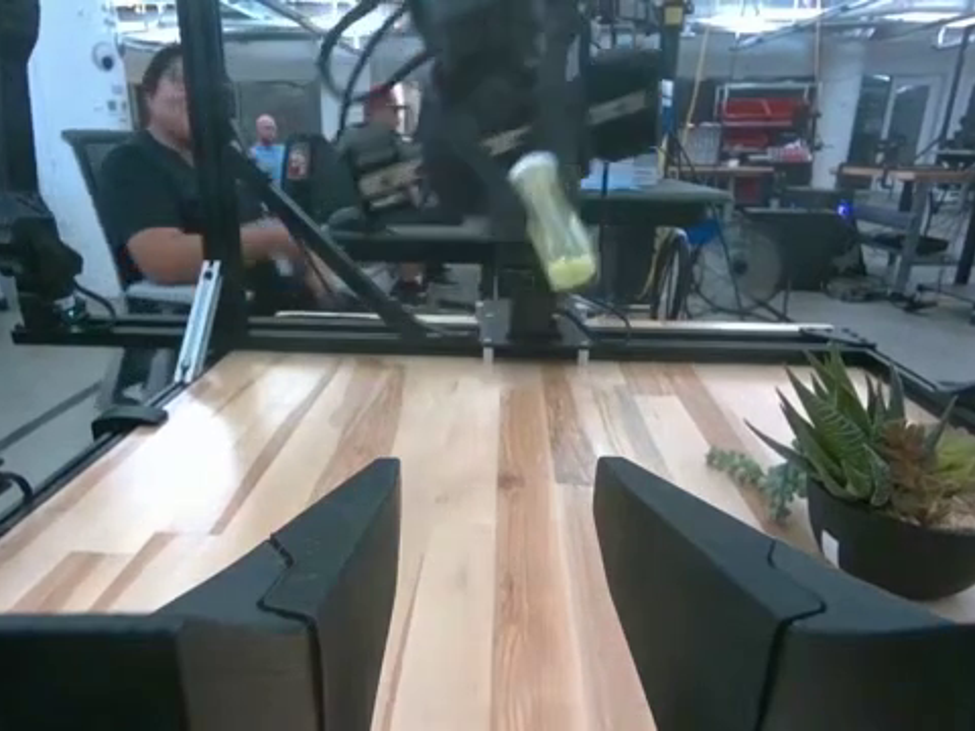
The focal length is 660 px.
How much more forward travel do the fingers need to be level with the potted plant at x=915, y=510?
approx. 20.7 cm
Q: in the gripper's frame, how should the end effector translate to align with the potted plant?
right: 24.5 cm; down: 13.8 cm
